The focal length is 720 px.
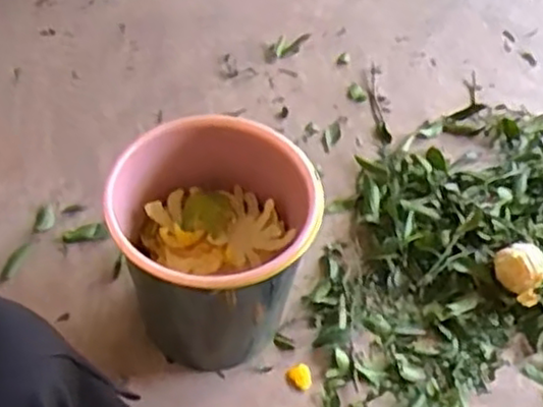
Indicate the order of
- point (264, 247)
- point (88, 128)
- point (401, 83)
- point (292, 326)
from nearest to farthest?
point (264, 247), point (292, 326), point (88, 128), point (401, 83)

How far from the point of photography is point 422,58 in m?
1.267

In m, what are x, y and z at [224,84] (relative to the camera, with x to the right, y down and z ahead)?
(-0.077, -0.194, 1.176)

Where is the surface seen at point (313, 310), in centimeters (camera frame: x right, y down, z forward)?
(5.4, 13.8, 92.6)

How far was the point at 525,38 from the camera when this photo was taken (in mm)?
1314

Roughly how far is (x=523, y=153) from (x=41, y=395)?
91.4 centimetres

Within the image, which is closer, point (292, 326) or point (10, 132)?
point (292, 326)

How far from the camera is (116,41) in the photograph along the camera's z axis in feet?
3.951

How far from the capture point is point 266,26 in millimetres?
1249

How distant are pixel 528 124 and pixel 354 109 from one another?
0.278m

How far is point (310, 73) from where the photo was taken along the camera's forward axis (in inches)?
47.65

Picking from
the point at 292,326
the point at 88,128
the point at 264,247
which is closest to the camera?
the point at 264,247

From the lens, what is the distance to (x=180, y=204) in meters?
0.857

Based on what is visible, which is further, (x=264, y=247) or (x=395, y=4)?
(x=395, y=4)

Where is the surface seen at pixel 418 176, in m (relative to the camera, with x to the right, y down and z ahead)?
(0.215, -0.040, 1.066)

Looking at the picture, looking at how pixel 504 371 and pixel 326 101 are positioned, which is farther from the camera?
pixel 326 101

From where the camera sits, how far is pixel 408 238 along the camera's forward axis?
0.995 m

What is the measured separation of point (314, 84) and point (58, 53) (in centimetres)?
42.9

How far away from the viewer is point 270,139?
0.765 m

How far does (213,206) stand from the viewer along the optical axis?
831mm

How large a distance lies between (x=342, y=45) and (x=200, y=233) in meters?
0.611

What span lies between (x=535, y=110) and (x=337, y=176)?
0.376 m

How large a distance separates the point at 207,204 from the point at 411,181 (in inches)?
14.17
